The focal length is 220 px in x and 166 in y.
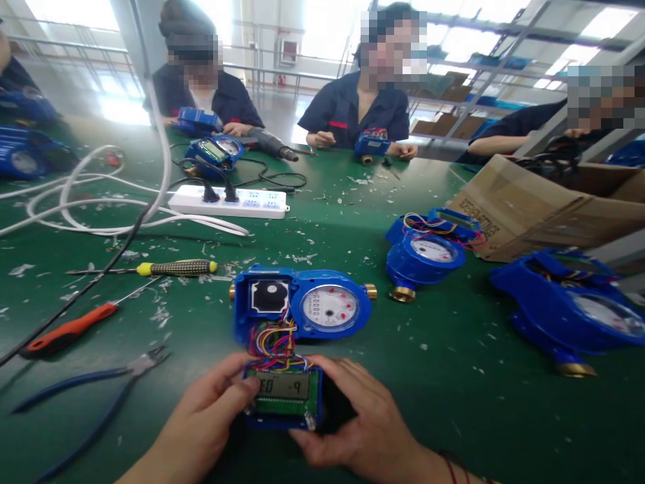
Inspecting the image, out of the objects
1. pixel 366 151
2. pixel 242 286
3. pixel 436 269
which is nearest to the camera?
pixel 242 286

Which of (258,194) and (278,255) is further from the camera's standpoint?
(258,194)

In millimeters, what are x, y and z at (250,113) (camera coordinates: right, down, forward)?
(-345, -812, 971)

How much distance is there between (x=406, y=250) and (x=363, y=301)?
0.129m

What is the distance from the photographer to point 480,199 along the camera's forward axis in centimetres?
49.2

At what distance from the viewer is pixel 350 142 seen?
1026 millimetres

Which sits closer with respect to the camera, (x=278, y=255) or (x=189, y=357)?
(x=189, y=357)

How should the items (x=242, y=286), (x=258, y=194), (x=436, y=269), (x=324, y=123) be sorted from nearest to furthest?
(x=242, y=286) → (x=436, y=269) → (x=258, y=194) → (x=324, y=123)

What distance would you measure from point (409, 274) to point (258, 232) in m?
0.283

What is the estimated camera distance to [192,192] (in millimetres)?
428

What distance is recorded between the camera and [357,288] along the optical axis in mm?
232

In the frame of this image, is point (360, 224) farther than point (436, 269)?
Yes

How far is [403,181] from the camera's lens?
744mm

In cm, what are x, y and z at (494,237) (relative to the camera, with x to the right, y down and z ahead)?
(32.7, -1.2, 45.9)

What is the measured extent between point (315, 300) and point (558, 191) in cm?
41.9

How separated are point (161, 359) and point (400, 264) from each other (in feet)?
1.136

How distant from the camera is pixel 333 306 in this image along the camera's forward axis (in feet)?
0.791

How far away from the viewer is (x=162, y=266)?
29.2 centimetres

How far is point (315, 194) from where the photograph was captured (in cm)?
57.3

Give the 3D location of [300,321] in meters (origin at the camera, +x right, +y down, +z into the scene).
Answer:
(-0.024, 0.110, 0.225)

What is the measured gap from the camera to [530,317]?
32.3 centimetres

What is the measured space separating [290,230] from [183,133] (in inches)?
29.11

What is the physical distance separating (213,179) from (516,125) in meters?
1.183
